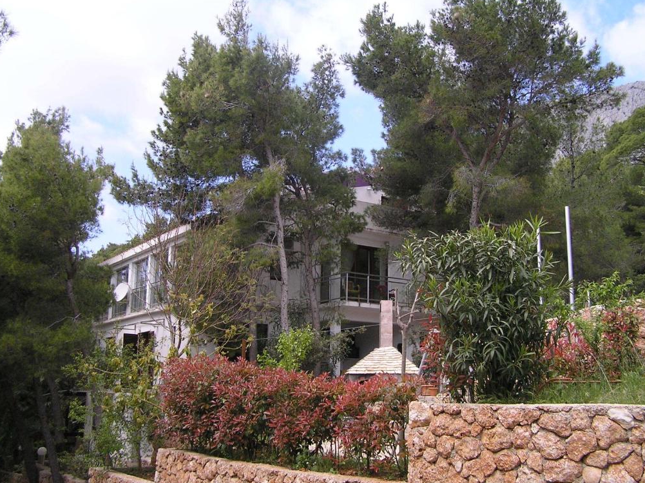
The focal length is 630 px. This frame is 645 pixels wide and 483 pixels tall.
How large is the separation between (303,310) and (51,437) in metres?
7.85

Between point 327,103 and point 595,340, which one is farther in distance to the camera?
point 327,103

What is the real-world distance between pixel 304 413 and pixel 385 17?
43.8 feet

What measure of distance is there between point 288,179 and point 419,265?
40.8ft

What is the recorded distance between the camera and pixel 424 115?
16.9 m

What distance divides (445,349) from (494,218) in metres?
11.7

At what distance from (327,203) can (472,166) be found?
15.1 feet

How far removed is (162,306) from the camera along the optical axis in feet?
48.8

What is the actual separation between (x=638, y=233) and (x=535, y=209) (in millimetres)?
13075

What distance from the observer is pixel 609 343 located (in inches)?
293

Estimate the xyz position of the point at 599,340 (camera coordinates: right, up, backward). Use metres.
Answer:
(3.26, -1.17, -7.47)

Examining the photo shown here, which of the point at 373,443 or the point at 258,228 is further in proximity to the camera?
the point at 258,228

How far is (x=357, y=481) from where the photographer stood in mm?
7097

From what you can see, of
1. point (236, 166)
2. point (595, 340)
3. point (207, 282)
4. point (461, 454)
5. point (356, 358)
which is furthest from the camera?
point (356, 358)

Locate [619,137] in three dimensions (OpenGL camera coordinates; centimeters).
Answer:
(1540, 538, -3284)

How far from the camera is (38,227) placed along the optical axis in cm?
1503

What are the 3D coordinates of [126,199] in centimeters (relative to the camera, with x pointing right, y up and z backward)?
(-604, 129, -1954)

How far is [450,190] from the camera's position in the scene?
17530 mm

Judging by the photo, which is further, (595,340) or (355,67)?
(355,67)

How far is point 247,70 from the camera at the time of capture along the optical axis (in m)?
17.9

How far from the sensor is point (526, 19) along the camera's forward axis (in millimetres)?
16269

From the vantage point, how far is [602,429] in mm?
5259

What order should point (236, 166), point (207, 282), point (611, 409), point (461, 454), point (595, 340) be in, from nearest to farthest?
point (611, 409) < point (461, 454) < point (595, 340) < point (207, 282) < point (236, 166)
